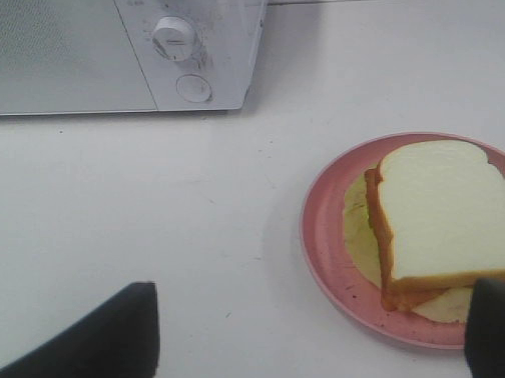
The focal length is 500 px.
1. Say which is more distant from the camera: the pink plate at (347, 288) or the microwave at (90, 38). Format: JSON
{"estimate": "microwave"}
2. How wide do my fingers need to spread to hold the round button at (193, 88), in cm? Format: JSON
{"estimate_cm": 3.5}
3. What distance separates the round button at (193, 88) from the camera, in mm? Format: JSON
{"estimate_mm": 510}
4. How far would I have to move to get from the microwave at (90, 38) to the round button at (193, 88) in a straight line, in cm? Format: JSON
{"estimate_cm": 10.3}
